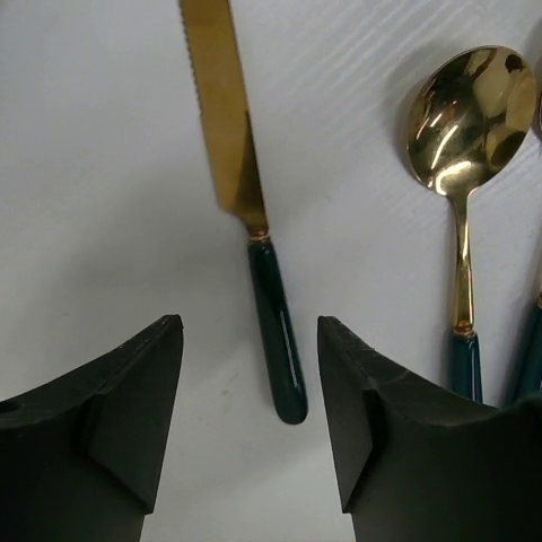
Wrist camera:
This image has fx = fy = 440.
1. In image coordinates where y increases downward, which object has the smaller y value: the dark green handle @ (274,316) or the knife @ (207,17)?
The knife.
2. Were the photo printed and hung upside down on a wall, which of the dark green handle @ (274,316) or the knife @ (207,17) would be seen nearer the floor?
The knife.
